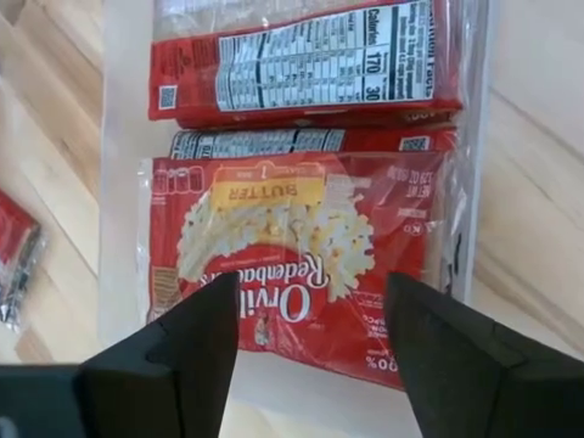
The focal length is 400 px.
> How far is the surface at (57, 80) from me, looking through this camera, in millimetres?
304 mm
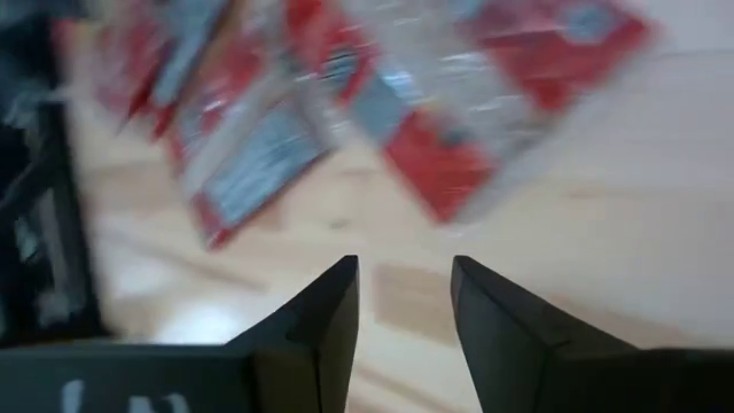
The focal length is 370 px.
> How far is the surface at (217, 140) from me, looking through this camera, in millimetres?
261 mm
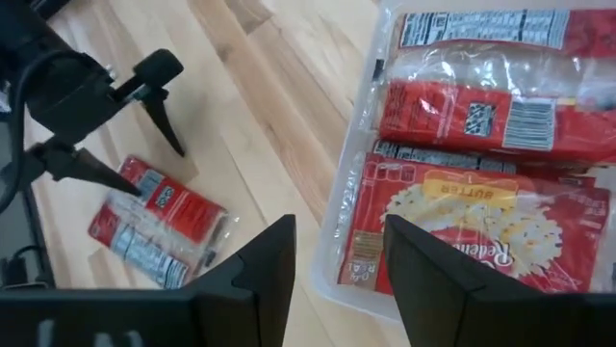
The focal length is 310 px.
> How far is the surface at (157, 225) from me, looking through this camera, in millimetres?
335 mm
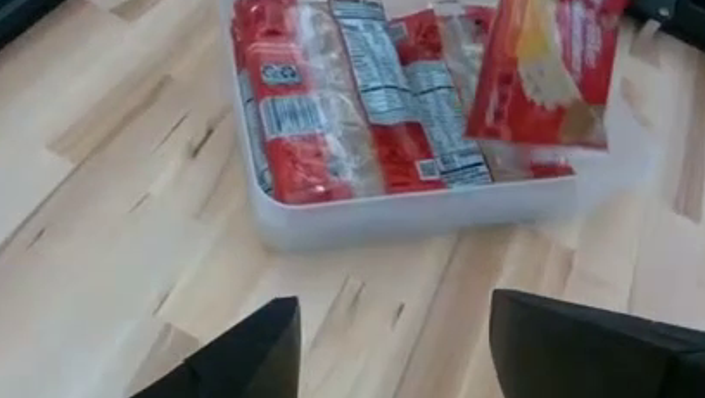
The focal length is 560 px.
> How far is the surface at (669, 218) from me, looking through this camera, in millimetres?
438 mm
